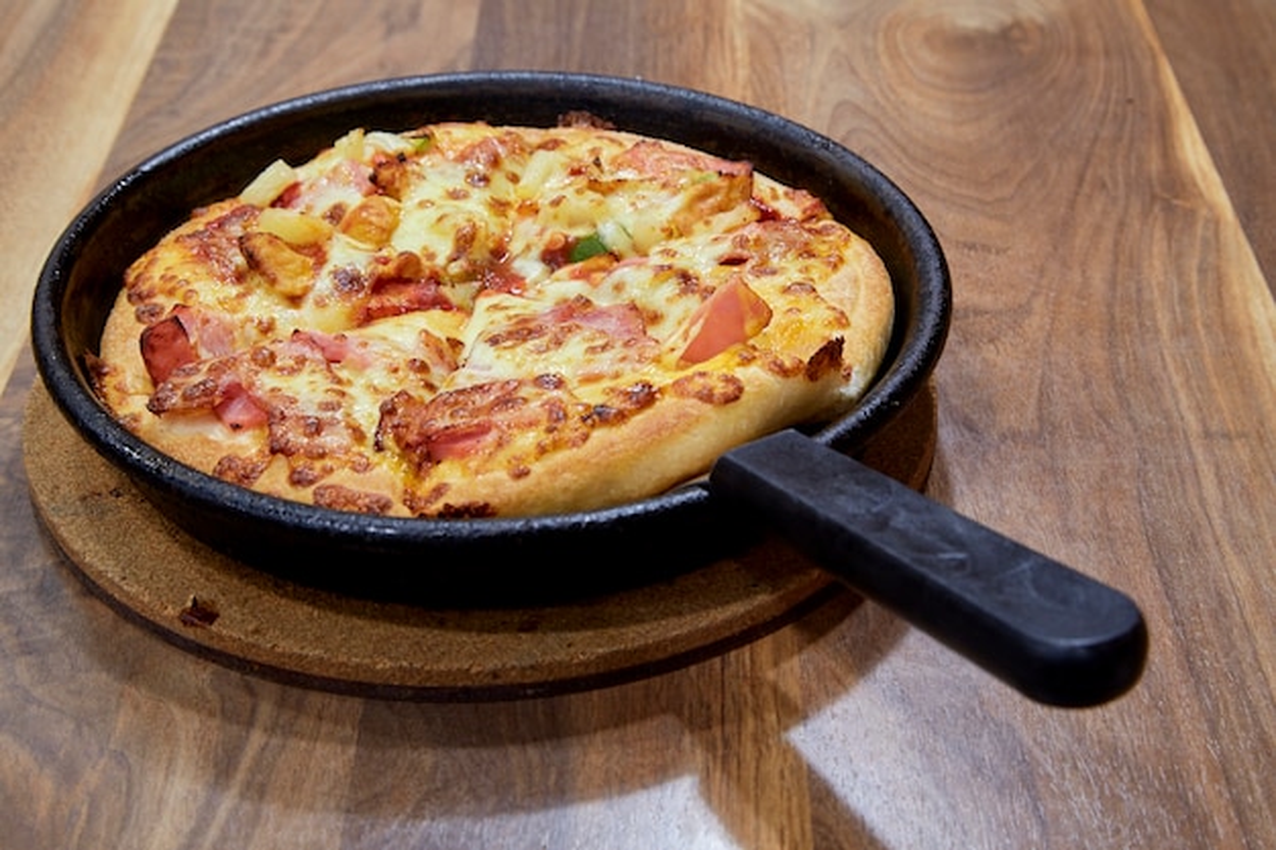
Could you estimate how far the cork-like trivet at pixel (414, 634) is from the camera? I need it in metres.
0.462 metres.
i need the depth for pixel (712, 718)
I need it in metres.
0.461 metres.
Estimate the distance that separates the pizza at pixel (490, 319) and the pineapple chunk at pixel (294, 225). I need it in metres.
0.077 metres.
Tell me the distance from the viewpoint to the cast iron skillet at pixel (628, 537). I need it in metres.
0.435 metres.
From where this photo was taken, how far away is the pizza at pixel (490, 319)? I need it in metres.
0.523 metres.
